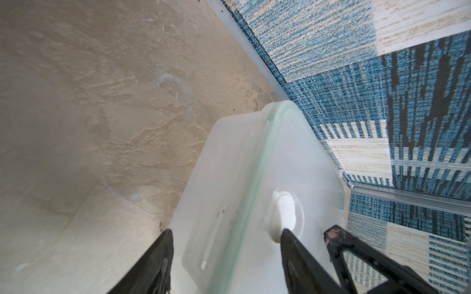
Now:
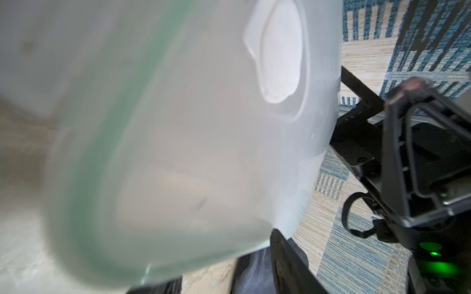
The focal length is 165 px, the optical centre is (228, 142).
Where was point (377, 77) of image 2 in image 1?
[384, 162]
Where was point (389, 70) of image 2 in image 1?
[392, 158]
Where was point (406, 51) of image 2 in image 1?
[400, 145]
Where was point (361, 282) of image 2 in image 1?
out of view
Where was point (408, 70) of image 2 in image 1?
[409, 159]
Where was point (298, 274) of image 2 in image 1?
on the gripper
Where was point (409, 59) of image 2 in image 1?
[406, 150]
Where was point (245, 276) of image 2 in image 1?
out of view
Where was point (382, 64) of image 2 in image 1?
[383, 151]
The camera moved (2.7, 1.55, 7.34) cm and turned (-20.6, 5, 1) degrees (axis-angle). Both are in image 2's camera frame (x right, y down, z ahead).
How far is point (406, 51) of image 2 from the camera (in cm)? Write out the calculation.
In image 1: (400, 145)
Lens distortion: small, but non-square pixels can throw off triangulation
Depth ≈ 27.0 cm
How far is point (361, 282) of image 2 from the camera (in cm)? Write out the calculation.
In image 1: out of view, so can't triangulate
Depth ≈ 50.3 cm
